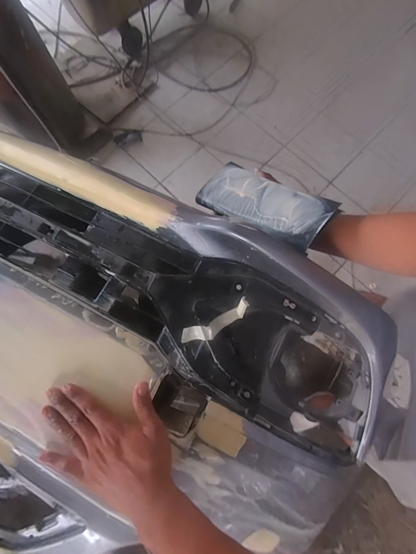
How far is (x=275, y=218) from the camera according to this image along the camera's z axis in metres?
0.459

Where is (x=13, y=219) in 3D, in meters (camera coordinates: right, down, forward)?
(-0.307, -0.094, 0.458)

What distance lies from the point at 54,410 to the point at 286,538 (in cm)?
41.0

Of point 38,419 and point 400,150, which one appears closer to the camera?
point 38,419

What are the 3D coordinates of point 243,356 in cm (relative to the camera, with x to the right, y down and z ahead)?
(5.3, 11.4, 43.7)

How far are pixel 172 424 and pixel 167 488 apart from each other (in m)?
0.263

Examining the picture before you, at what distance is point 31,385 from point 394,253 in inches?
20.62

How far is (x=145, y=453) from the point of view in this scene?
34.8 cm

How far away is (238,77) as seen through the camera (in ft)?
5.594

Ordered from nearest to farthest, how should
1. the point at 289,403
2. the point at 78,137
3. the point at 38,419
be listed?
the point at 38,419 → the point at 289,403 → the point at 78,137

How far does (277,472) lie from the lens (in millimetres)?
430

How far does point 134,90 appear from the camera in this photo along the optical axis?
156.2cm

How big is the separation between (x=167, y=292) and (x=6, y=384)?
0.783 feet

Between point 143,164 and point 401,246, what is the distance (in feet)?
4.591

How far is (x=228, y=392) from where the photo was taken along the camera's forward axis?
420 mm

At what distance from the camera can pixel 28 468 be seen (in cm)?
40.8

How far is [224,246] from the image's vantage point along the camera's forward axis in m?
0.414

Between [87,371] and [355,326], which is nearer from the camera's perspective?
[87,371]

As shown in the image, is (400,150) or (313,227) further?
(400,150)

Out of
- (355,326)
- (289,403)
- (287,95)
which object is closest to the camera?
(355,326)

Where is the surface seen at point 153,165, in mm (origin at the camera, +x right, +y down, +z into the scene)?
(-291, -605, 1527)

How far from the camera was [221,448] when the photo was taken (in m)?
0.404

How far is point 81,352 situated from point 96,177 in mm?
255
